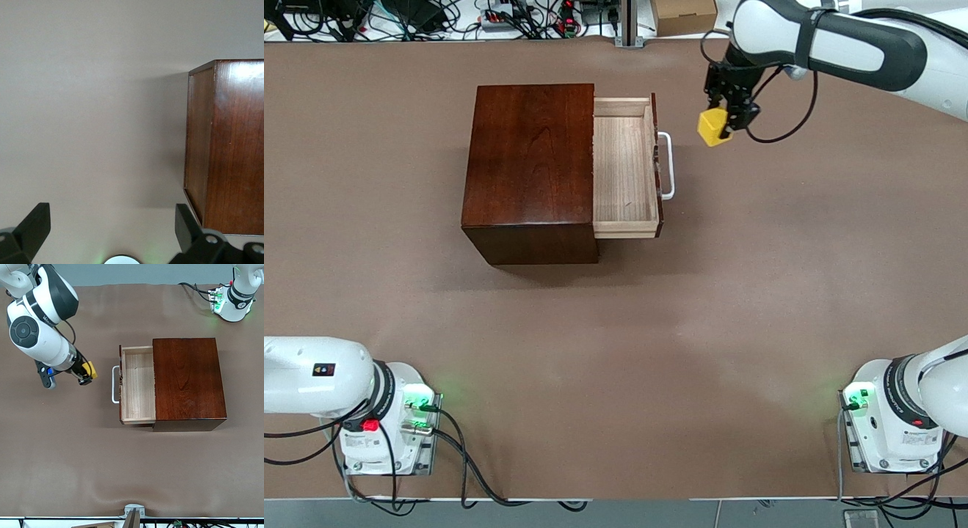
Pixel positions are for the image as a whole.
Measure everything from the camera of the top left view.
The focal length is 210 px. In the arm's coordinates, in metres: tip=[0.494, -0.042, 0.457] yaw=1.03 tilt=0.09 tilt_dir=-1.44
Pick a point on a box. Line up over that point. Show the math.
Box: pixel (245, 143)
Where the gripper would land: (133, 132)
Offset right in the image ≈ 0.216 m
Offset up in the image ≈ 0.006 m, ignoring height (the point only appears below the landing spot because of the viewpoint)
Image right, in the arm's axes = (cos(yaw), sin(yaw)) = (cos(1.03), sin(1.03)) = (0.515, 0.857)
Image up, in the arm's axes = (-sin(yaw), cos(yaw)) = (-0.857, 0.515)
Move = offset right × image right + offset up × image up = 0.216 × (0.515, 0.857) + 0.006 × (-0.857, 0.515) = (0.106, 0.188) m
Goal = tip + move = (0.494, -0.042) + (0.106, 0.188) = (0.600, 0.146) m
Length of the move = √(0.106² + 0.188²) = 0.216 m
Already lined up (within 0.02 m)? 0.216 ≥ 0.02, so no
